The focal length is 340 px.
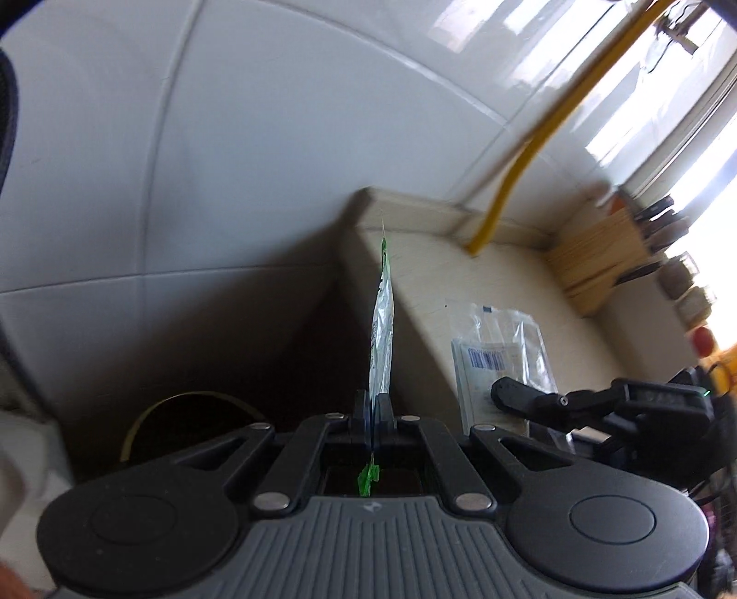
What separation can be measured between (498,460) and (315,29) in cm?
24.2

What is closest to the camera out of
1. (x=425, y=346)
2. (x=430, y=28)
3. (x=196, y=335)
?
(x=430, y=28)

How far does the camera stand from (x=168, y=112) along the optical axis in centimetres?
15.9

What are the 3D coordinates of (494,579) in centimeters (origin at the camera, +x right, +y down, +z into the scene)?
(1.9, 4.0, 4.0)

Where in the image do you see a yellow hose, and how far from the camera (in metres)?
(516, 173), 0.373 metres

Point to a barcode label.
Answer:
[501,349]

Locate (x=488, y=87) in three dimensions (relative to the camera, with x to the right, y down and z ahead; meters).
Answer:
(0.112, -0.221, 0.256)

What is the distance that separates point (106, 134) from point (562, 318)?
0.62m

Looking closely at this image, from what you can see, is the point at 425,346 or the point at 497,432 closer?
the point at 497,432

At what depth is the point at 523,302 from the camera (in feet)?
1.49

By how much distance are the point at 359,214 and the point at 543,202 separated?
38.1 centimetres

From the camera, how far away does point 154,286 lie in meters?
0.28

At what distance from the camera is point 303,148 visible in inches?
9.55

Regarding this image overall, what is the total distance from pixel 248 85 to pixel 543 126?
13.41 inches

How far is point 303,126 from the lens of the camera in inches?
8.84

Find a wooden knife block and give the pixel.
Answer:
(599,257)

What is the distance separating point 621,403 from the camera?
13.6 cm

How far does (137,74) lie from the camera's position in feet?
0.41

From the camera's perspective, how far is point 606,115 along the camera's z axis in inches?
14.00

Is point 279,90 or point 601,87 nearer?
point 279,90
